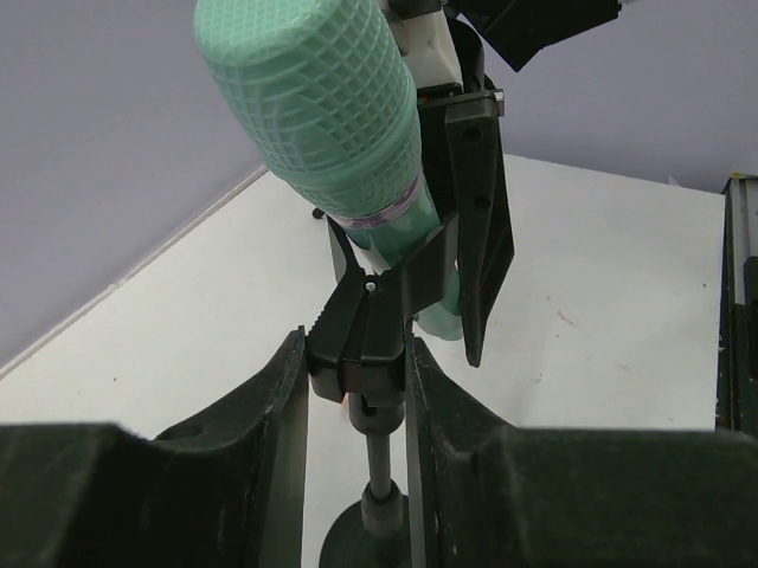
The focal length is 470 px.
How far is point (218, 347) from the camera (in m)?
0.54
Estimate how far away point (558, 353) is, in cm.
50.2
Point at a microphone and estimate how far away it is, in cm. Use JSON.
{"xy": [312, 73], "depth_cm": 9.5}
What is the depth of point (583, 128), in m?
0.77
